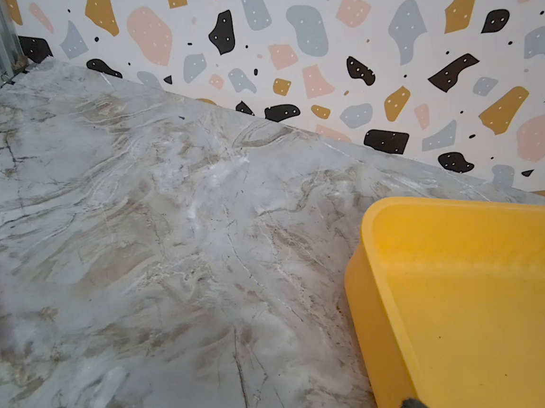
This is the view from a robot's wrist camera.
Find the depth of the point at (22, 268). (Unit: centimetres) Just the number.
21.9
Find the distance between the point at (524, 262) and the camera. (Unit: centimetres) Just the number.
34.0
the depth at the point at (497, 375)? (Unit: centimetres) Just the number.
26.1
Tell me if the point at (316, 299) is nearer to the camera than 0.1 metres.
No
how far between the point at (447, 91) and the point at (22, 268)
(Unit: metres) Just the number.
0.466
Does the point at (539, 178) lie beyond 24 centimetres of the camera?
Yes
